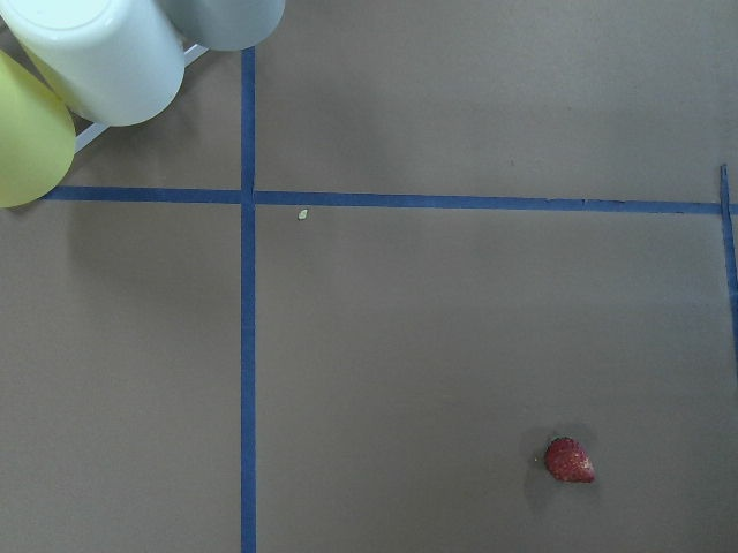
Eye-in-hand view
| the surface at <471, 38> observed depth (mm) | 428 |
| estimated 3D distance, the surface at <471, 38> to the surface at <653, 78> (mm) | 165 |
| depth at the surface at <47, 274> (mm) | 353 |
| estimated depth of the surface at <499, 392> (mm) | 402 |
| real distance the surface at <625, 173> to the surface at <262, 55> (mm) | 303 |
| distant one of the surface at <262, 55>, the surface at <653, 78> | surface at <653, 78> |
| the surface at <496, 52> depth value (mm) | 431 |
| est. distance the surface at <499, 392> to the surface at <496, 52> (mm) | 269 |
